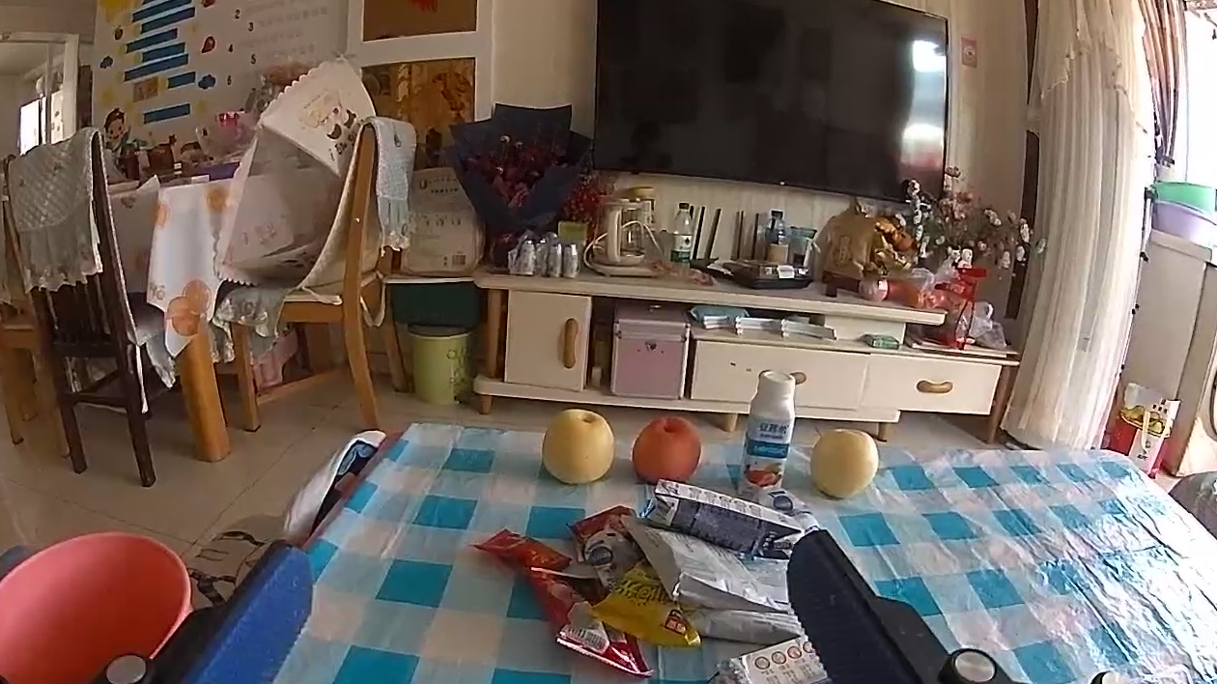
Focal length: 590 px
The pink bin at column 651, row 331 is the goal: which vertical direction on screen gets the red apple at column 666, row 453 there?
a) up b) down
-> a)
Destination is the pink bin at column 651, row 331. Moving the red apple there: closer to the camera or farther from the camera?
a) farther b) closer
-> a)
Is the pink bin at column 651, row 331 less than 27 cm wide from edge to edge?
a) No b) Yes
-> b)
